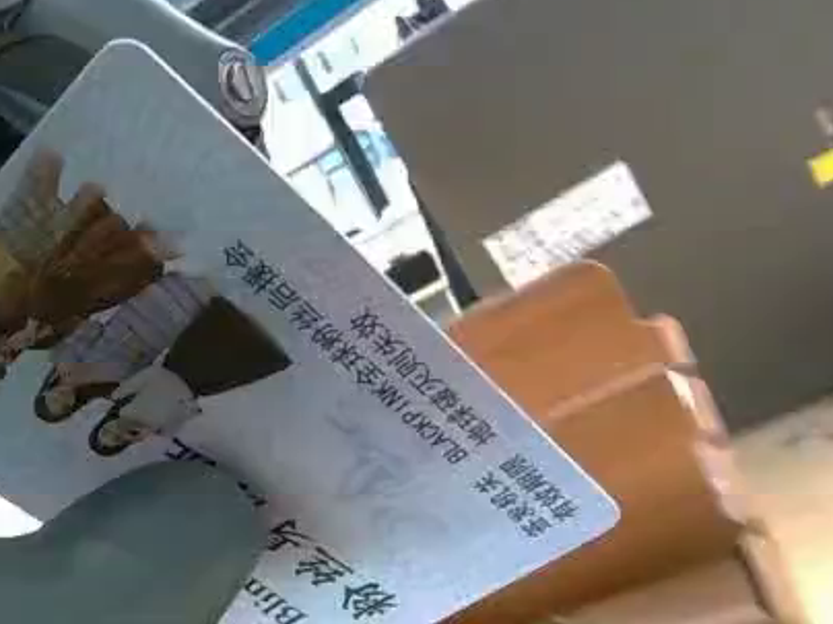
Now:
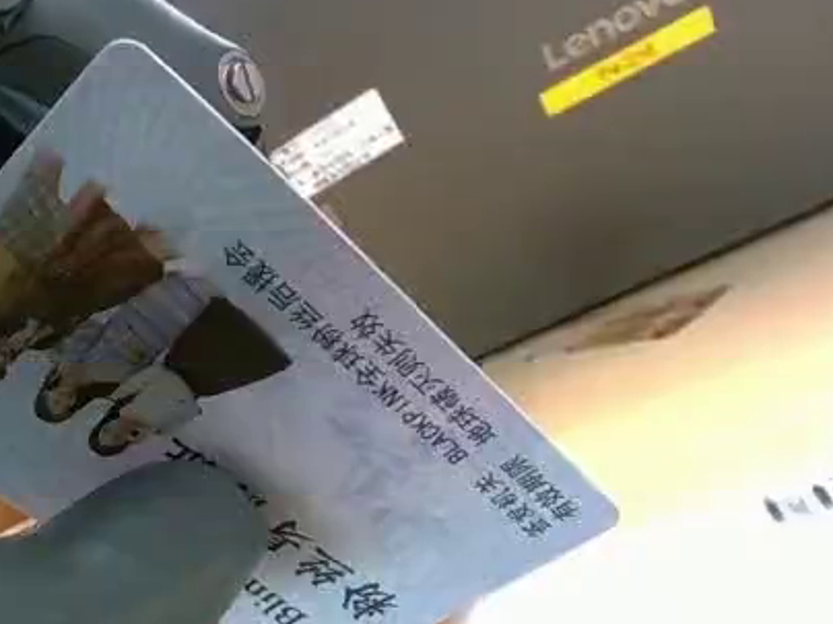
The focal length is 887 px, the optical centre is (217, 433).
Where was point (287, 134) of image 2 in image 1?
[519, 211]
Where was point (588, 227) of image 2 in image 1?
out of view
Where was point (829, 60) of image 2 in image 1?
out of view
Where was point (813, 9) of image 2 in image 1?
out of view
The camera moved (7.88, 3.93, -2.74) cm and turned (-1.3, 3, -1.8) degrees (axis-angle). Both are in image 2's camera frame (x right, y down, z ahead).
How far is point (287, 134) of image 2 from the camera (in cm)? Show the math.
Same point in image 1: (519, 211)
Lens distortion: small
Without the rotation = (519, 211) rotated by (1.3, -3, 1.8) degrees = (477, 202)
Disparity in x = 477 − 287 = 190 px
Pixels from centre = 477 − 217 = 260 px
Depth = (focal length × move right − pixels from centre × move ahead) ÷ disparity = (887 × 7.88 − 260 × (-2.74)) ÷ 190 = (6989.56 − (-712.4)) ÷ 190 = 7701.96 ÷ 190 = 40.5 cm
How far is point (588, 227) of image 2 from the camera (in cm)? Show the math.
Same point in image 1: out of view, so can't triangulate
Depth by eye ≈ 40.9 cm
